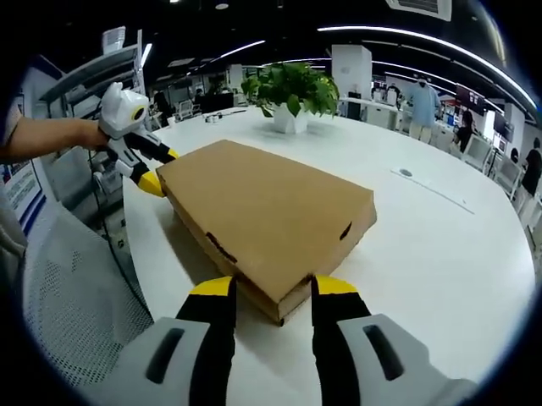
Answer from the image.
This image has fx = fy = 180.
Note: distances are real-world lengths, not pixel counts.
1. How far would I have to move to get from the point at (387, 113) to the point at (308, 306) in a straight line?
320.7 cm.
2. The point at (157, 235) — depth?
26.0 cm.
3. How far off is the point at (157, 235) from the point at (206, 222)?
19.1 cm.
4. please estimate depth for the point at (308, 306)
16.6 cm.
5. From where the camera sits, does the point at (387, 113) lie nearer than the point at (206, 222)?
No.
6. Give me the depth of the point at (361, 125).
82.4 cm.
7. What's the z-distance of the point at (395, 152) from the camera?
51.4 cm.
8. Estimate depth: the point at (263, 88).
54.2 cm.
